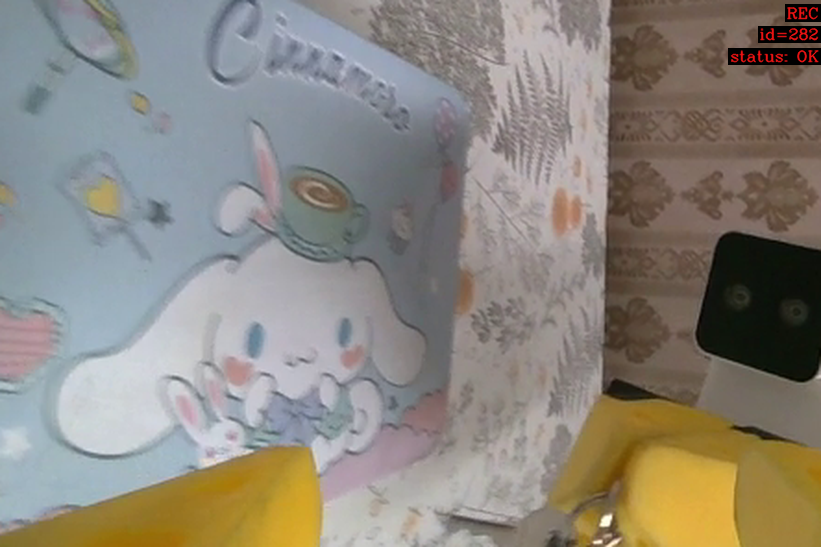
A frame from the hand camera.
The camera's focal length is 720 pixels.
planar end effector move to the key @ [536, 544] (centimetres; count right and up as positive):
0.2, -6.1
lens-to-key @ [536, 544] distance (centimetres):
15.6
